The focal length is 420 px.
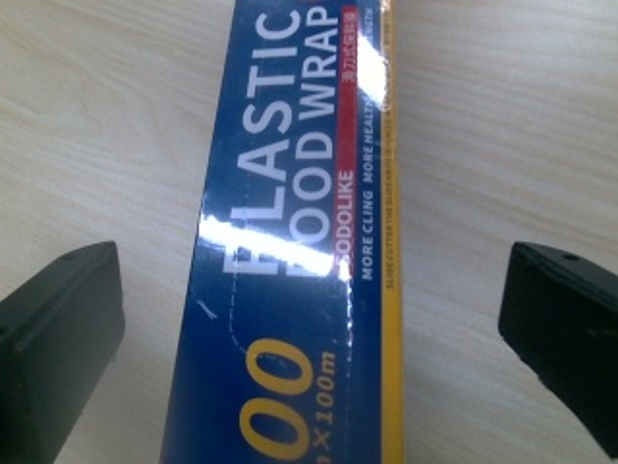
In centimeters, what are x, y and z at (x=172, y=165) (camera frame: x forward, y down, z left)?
(17.1, -2.8, 5.7)

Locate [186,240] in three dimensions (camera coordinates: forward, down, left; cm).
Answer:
(15.9, 0.3, 4.8)

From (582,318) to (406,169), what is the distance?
3.92 inches

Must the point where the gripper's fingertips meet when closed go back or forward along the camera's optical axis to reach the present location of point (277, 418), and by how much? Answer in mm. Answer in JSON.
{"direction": "back", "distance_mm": 25}

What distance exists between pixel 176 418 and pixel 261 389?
20mm

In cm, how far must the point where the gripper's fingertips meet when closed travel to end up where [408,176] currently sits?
7.3

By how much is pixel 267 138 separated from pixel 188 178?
0.07 meters

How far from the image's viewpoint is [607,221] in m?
0.16

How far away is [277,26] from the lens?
12.7 cm

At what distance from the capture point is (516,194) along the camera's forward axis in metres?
0.16

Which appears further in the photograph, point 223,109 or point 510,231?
point 510,231

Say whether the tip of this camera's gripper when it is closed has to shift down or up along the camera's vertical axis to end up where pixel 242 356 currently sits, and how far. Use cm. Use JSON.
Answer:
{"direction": "down", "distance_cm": 2.1}

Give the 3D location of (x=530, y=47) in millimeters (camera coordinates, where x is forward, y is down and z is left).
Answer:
(187, -79, -94)

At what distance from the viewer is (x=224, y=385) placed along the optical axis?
9.1 centimetres

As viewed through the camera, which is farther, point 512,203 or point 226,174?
point 512,203

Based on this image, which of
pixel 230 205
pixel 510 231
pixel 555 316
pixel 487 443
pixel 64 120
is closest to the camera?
pixel 555 316

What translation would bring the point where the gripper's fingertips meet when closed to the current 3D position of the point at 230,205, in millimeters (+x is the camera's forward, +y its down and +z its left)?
(-6, -13, 19)

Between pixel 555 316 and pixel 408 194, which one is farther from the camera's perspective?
pixel 408 194

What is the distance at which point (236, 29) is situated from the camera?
0.13 m

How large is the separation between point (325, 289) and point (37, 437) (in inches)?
2.40

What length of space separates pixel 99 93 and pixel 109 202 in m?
0.06

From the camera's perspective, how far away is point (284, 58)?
122mm

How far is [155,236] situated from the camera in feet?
0.53

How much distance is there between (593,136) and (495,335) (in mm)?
90

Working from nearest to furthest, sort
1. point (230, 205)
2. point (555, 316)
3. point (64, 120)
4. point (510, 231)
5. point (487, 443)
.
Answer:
point (555, 316), point (230, 205), point (487, 443), point (510, 231), point (64, 120)

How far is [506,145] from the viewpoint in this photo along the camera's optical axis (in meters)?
0.17

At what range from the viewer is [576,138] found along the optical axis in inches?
6.73
